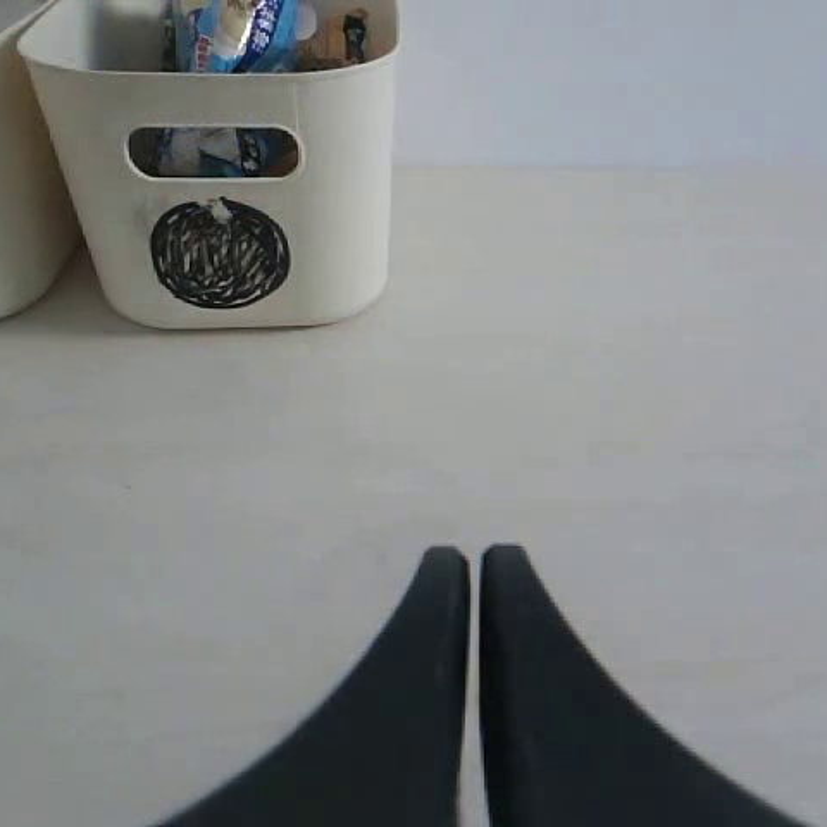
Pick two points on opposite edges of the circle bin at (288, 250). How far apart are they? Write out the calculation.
True span ≈ 15.5 cm
Opposite edges: (62, 164), (390, 164)
Span in the image = 390 - 62 = 328 px
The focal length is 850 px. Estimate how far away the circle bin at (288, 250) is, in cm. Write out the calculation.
Depth = focal length · true span / span in the image = 850 · 15.5 / 328 = 40.2 cm
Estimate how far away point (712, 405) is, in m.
0.427
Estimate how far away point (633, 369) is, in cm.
45.1
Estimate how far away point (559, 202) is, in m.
0.616
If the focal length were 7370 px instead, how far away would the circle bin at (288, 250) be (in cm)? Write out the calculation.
Depth = focal length · true span / span in the image = 7370 · 15.5 / 328 = 348.3 cm
